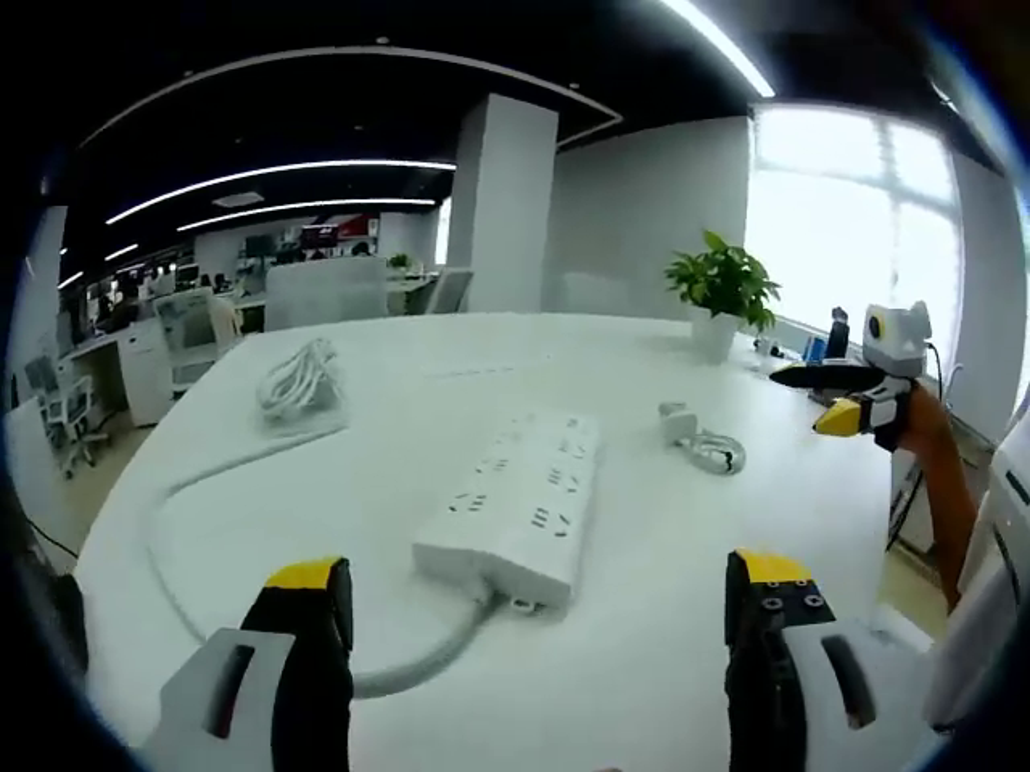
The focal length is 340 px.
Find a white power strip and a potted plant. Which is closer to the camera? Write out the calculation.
White power strip: at (509, 531), depth ≈ 20.6 cm
Potted plant: at (720, 280), depth ≈ 83.0 cm
Compare the depths: 20.6 < 83.0
Answer: white power strip
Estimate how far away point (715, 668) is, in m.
0.144
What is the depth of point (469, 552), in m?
0.189
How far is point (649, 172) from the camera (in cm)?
244.6
